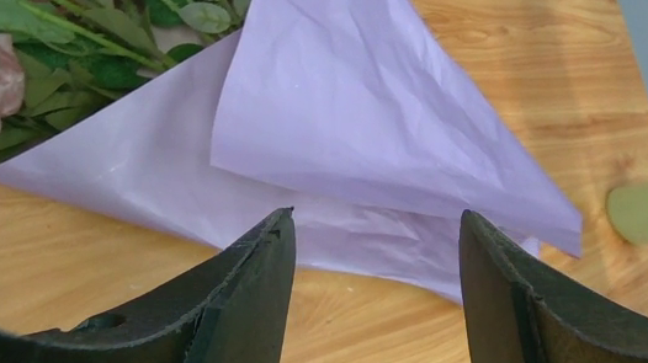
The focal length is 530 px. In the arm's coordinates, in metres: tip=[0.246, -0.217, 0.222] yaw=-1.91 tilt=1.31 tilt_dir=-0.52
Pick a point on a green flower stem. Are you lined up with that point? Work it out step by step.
Green flower stem: at (38, 11)
Spot straight below the gripper: (175, 290)
Error right in the image: about -0.098 m
Error up in the image: about 0.129 m
Image right, in the arm's axes = (cos(yaw), sin(yaw)) = (cos(-1.91), sin(-1.91)) = (-0.333, -0.943)
Image up, in the arm's axes = (-sin(yaw), cos(yaw)) = (0.943, -0.333)
Move = error right * image right + error up * image up = -0.098 * (-0.333, -0.943) + 0.129 * (0.943, -0.333) = (0.154, 0.049) m
New position = tip + move = (0.246, -0.217) + (0.154, 0.049) = (0.400, -0.168) m
Distance to move = sqrt(0.154^2 + 0.049^2) = 0.162 m
Lined up (within 0.02 m)? 0.162 >= 0.02, so no
